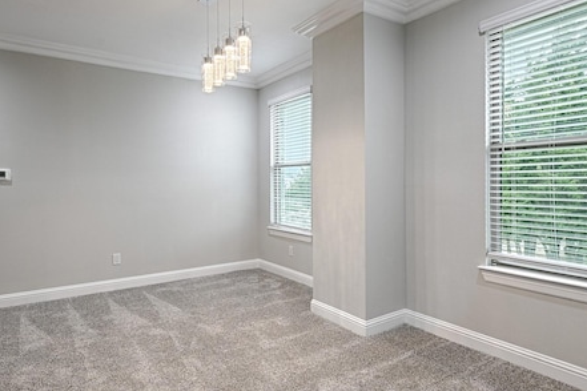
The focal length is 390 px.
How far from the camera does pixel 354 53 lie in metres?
3.10

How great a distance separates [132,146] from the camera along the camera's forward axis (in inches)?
169

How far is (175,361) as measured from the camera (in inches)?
104

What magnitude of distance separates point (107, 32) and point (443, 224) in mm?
3432

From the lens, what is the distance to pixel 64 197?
3902 mm

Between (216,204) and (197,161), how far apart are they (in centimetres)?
61

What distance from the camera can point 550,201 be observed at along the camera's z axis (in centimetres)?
256

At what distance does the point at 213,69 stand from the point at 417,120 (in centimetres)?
169

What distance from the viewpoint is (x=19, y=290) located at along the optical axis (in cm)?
370

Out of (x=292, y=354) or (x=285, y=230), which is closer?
(x=292, y=354)

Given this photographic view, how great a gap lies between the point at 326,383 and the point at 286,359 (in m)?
0.39

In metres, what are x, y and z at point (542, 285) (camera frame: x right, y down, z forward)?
(1.53, 0.55, 2.54)

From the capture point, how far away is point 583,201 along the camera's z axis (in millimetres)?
2403

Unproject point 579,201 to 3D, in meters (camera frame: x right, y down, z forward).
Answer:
(1.68, 0.03, 2.42)

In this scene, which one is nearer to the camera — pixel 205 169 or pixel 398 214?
pixel 398 214

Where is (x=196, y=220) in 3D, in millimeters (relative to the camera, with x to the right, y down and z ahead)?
(-1243, 303, 4823)

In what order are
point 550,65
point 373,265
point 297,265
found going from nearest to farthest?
point 550,65, point 373,265, point 297,265

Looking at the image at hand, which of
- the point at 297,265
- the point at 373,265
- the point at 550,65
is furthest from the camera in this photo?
the point at 297,265

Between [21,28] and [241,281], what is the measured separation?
346cm

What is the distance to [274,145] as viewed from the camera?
5086mm

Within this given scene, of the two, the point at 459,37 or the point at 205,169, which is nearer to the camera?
the point at 459,37

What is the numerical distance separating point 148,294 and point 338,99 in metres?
2.82

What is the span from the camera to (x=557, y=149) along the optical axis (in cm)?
250
